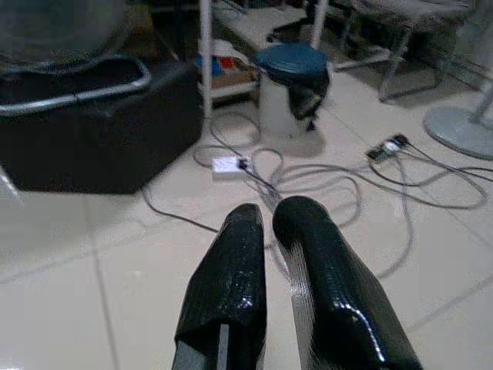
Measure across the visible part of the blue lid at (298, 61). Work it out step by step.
Real size ≈ 25.5 cm
Edge pixels: (255, 61), (326, 61)
Apparent size = 326 − 255 = 71 px
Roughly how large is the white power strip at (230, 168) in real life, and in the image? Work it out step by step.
Real size ≈ 13.0 cm
Edge pixels: (213, 169), (250, 167)
Apparent size = √((250 − 213)² + (169 − 167)²) = 37 px
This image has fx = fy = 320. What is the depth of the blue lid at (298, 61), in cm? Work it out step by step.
Distance from the camera = focal length × real size ÷ apparent size = 320 × 25.5 ÷ 71 = 114.9 cm
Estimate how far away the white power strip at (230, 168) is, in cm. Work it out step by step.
Distance from the camera = focal length × real size ÷ apparent size = 320 × 13.0 ÷ 37 = 112.4 cm
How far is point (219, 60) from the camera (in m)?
1.38
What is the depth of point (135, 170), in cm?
100.0
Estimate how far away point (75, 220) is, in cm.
96.3
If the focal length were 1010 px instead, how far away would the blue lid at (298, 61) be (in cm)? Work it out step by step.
Distance from the camera = focal length × real size ÷ apparent size = 1010 × 25.5 ÷ 71 = 362.7 cm
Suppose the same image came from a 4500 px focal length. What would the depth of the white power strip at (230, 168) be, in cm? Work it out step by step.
Distance from the camera = focal length × real size ÷ apparent size = 4500 × 13.0 ÷ 37 = 1581.1 cm
